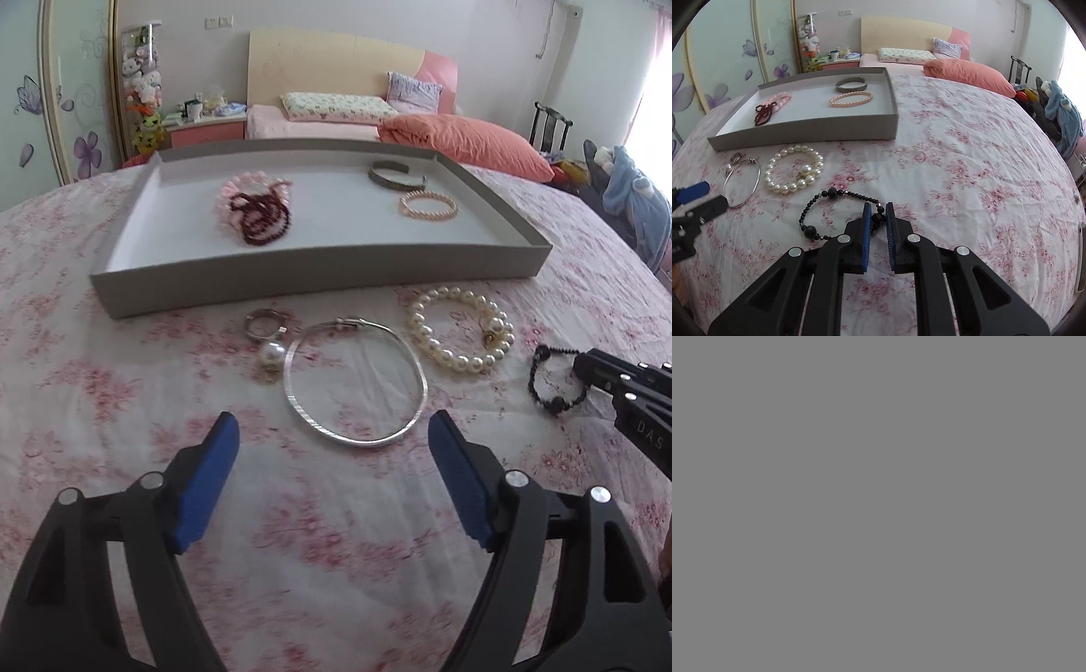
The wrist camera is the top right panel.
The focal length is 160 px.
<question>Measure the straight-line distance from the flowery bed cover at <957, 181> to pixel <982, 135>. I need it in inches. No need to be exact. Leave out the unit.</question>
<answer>4</answer>
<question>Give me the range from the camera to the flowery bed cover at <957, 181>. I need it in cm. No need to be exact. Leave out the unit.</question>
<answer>15</answer>
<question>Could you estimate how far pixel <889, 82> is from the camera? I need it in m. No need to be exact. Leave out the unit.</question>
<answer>0.24</answer>
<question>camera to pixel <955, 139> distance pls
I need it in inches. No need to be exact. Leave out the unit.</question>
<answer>8</answer>
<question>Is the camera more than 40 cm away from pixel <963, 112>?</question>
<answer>No</answer>
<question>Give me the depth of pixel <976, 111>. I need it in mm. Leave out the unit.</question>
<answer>247</answer>
